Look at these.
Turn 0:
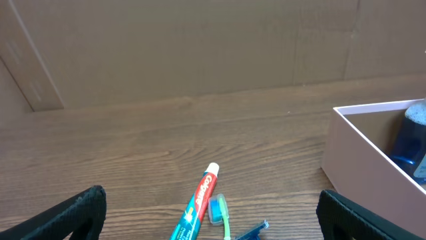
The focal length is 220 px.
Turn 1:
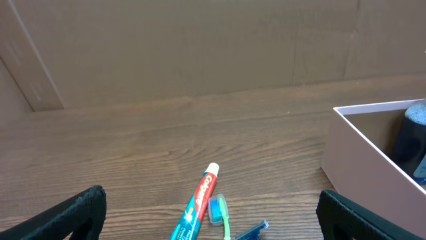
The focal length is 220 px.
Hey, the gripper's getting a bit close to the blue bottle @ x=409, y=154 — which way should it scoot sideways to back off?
left
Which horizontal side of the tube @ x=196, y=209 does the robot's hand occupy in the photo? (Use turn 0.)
right
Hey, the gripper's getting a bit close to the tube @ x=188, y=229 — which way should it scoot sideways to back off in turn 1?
right
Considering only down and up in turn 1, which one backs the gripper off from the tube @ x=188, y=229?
up
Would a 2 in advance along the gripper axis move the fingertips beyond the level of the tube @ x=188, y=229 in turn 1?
no
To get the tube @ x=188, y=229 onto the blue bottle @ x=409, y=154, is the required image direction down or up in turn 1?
up
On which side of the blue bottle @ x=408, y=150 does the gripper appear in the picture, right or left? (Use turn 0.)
left
